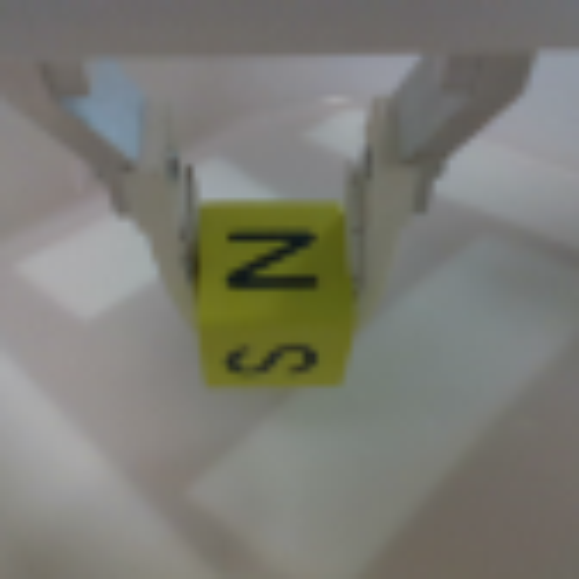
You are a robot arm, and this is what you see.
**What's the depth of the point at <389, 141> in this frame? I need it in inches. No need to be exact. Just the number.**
6

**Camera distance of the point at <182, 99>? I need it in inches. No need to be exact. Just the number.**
13

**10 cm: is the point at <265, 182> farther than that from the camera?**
Yes

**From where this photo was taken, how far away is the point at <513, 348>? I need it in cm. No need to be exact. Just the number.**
22

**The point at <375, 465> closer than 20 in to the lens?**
Yes

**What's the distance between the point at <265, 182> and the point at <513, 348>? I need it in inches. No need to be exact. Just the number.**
5

